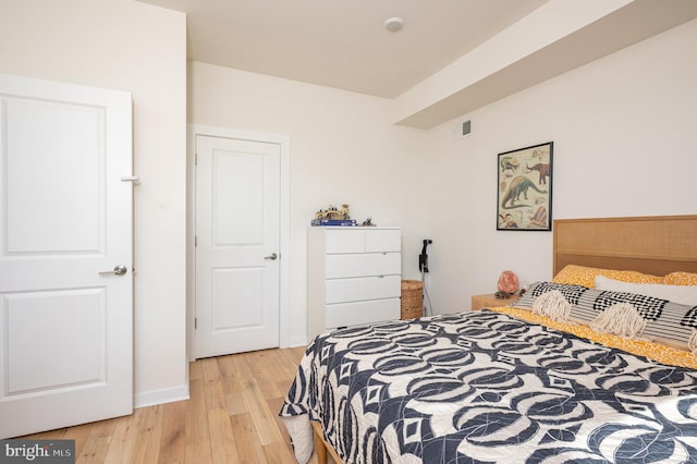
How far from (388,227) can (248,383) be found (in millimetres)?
1976

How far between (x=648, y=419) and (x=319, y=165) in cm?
316

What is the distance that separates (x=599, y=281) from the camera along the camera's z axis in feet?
6.85

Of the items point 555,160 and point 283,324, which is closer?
point 555,160

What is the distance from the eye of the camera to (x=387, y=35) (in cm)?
269

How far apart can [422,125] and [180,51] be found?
2652 mm

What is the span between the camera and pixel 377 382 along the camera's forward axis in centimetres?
122

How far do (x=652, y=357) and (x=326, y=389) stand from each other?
143 cm

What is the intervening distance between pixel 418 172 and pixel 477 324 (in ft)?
8.43

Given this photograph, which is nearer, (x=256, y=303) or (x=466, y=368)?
(x=466, y=368)

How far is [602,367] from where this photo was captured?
1.38 metres

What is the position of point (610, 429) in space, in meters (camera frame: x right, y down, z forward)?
(0.70, 0.53, 0.92)

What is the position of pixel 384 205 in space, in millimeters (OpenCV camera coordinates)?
(423, -309, 3988)

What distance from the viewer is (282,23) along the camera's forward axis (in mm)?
2541

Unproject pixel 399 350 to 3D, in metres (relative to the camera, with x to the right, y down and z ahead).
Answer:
(0.22, 0.52, 1.51)

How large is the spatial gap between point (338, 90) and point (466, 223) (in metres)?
1.98

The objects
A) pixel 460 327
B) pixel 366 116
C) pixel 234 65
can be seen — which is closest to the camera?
pixel 460 327

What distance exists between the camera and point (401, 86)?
365cm

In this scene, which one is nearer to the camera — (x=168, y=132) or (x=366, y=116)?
(x=168, y=132)

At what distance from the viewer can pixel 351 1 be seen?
2.30 m

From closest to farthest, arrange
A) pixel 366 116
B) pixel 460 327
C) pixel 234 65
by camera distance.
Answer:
pixel 460 327 < pixel 234 65 < pixel 366 116

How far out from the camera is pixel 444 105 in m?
3.38

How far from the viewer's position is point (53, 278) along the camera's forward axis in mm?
1978
